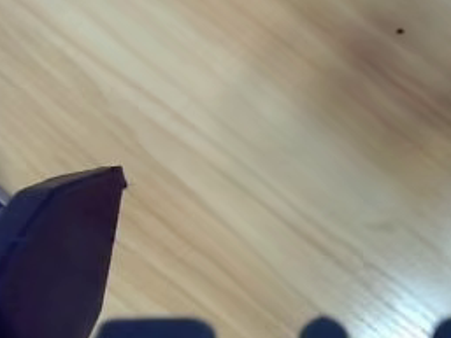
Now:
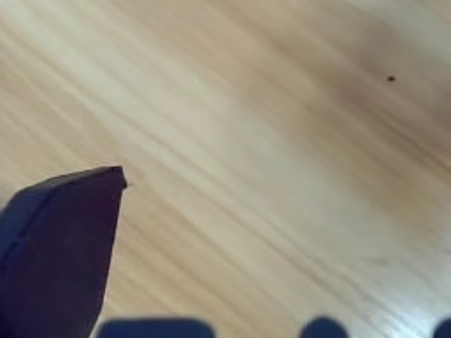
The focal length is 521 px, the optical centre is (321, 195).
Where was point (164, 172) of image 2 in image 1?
[157, 130]
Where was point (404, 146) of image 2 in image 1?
[412, 104]
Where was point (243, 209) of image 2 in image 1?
[240, 170]
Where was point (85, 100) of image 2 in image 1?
[72, 53]
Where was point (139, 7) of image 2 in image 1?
out of view
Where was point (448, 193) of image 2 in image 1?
out of view
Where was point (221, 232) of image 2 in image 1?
[218, 194]
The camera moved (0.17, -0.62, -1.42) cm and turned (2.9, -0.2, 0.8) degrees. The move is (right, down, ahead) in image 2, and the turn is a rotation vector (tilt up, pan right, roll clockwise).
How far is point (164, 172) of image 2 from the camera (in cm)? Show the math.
In image 1: (157, 130)
Lens distortion: small
Without the rotation = (157, 130) rotated by (-2.9, 0.2, -0.8) degrees = (159, 159)
Disparity in y = 159 − 172 = -13 px
Pixels from centre = 159 − 195 = -36 px
Depth = (focal length × move down − pixels from centre × move ahead) ÷ disparity = (521 × (-0.62) − (-36) × (-1.42)) ÷ (-13) = (-323.02 − 51.12) ÷ (-13) = -374.14 ÷ (-13) = 28.8 cm
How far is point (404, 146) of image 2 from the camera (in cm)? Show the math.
In image 1: (412, 104)
Lens distortion: small
Without the rotation = (412, 104) rotated by (-2.9, 0.2, -0.8) degrees = (412, 130)
Disparity in y = 130 − 146 = -16 px
Pixels from centre = 130 − 195 = -65 px
Depth = (focal length × move down − pixels from centre × move ahead) ÷ disparity = (521 × (-0.62) − (-65) × (-1.42)) ÷ (-16) = (-323.02 − 92.3) ÷ (-16) = -415.32 ÷ (-16) = 26.0 cm
